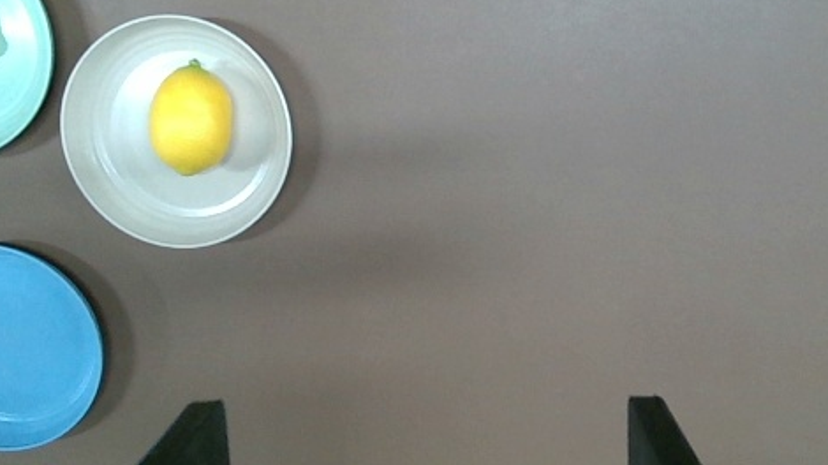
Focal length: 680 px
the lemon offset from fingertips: left by 206 mm, then up by 54 mm, then forward by 377 mm
